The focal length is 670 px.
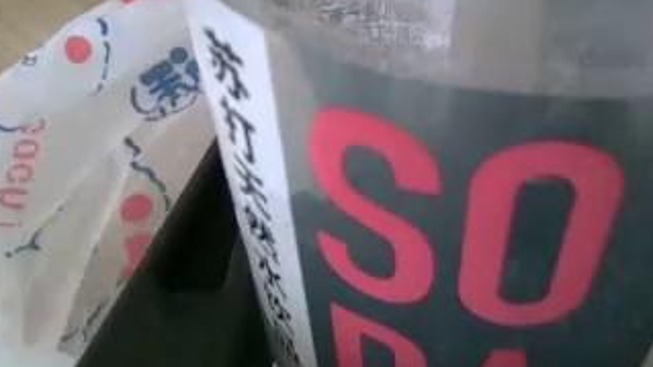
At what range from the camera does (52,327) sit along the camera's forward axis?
0.360 m

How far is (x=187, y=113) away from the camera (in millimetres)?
388

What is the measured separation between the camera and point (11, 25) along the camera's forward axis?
0.515 metres

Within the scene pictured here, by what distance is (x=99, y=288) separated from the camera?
37.8 centimetres

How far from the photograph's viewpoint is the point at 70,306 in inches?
14.50

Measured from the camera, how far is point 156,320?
0.081m

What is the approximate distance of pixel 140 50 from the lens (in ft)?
1.030

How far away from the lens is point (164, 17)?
1.050ft
